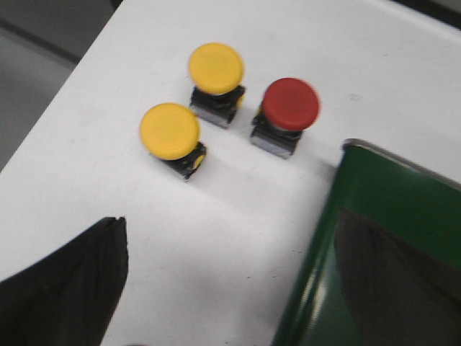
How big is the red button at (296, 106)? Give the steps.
Real span ≈ 3.8 cm
Edges: (266, 91), (317, 117)
Span in pixels = √((317 - 266)² + (117 - 91)²) = 57 px
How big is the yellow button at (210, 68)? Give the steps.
Real span ≈ 3.6 cm
Edges: (189, 68), (243, 68)
Span in pixels = 243 - 189 = 54 px
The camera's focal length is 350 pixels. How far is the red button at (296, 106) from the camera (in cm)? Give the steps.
Distance from the camera = focal length × real span / span in pixels = 350 × 3.8 / 57 = 23.3 cm
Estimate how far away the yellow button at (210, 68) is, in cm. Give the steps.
Distance from the camera = focal length × real span / span in pixels = 350 × 3.6 / 54 = 23.3 cm
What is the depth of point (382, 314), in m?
0.084
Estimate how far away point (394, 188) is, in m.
0.224
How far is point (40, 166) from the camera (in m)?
0.287
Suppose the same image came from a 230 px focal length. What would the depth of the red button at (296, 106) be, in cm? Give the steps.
Distance from the camera = focal length × real span / span in pixels = 230 × 3.8 / 57 = 15.3 cm
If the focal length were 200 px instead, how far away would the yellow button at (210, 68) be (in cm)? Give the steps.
Distance from the camera = focal length × real span / span in pixels = 200 × 3.6 / 54 = 13.3 cm
